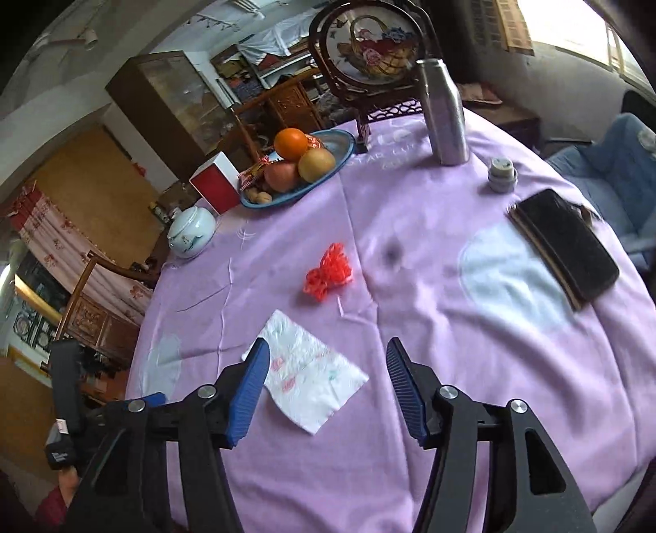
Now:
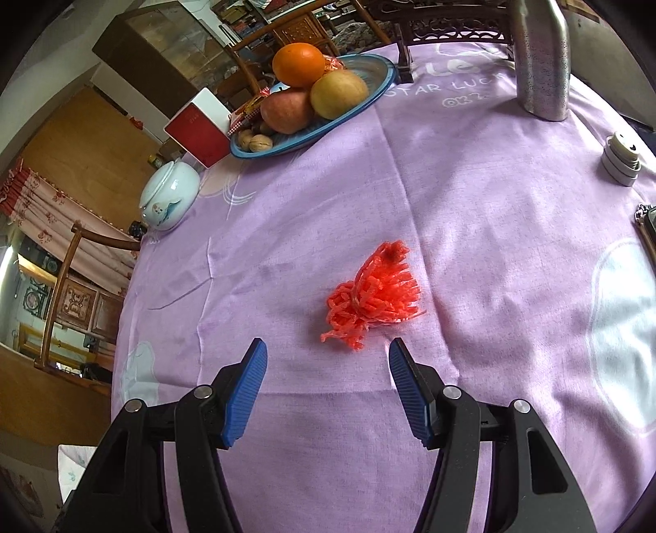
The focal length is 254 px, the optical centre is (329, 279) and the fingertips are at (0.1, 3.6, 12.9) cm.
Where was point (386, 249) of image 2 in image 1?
[334, 246]
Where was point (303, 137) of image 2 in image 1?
[293, 195]
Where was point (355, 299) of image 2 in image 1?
[320, 272]
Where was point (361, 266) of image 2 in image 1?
[322, 256]
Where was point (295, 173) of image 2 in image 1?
[288, 217]
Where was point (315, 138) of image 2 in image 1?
[300, 195]
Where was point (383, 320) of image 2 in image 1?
[335, 282]
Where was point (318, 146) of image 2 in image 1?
[302, 200]
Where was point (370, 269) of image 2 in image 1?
[326, 256]
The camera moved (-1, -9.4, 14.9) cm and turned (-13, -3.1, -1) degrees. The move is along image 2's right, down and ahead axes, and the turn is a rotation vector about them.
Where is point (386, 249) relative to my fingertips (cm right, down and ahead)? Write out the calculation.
Same point in image 1: (334, 246)
Lens distortion: small
Without the rotation = (334, 246) rotated by (13, 3.1, 1) degrees = (350, 185)
Parallax in y = 185 - 249 = -64 px
Pixels from centre = 185 - 279 = -94 px
Depth = (focal length · move down - pixels from centre · move ahead) / parallax = (254 · (-9.4) - (-94) · 14.9) / (-64) = (-2387.6 - (-1400.6)) / (-64) = -987 / (-64) = 15.4 cm
Right of the camera = (x - centre x) · depth / focal length = (386 - 329) · 15.4 / 254 = 3.5 cm
Down from the camera = (y - centre y) · depth / focal length = (249 - 279) · 15.4 / 254 = -1.8 cm
Offset = (right, down, depth) - fingertips = (3.5, -1.8, 15.4) - (0.1, 3.6, 12.9) = (3.4, -5.4, 2.5) cm
Between the fingers? no
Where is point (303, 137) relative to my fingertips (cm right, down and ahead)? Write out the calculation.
Same point in image 1: (293, 195)
Lens distortion: too large to triangulate
Depth by eye ≈ 28.1 cm
Right of the camera ≈ -3.2 cm
Down from the camera ≈ -17.8 cm
Offset = (right, down, depth) - fingertips = (-3.2, -17.8, 28.1) - (0.1, 3.6, 12.9) = (-3.3, -21.4, 15.2) cm
Between the fingers? no
